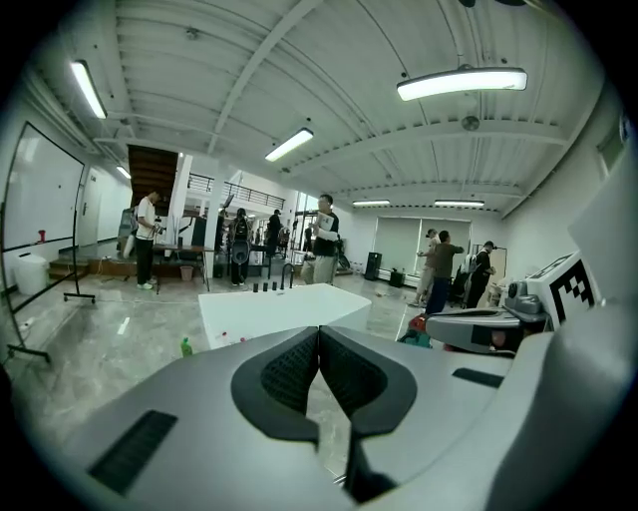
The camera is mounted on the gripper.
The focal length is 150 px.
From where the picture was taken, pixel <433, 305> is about 2.2 m away.
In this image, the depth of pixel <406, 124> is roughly 1.6 m.
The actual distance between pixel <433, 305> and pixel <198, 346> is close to 3.3 m.
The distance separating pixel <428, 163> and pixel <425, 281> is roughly 2.7 m.
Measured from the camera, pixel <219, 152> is 2.8 m away.
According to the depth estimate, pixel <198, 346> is 1.1 m from the camera.
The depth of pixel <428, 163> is 2.4 m.
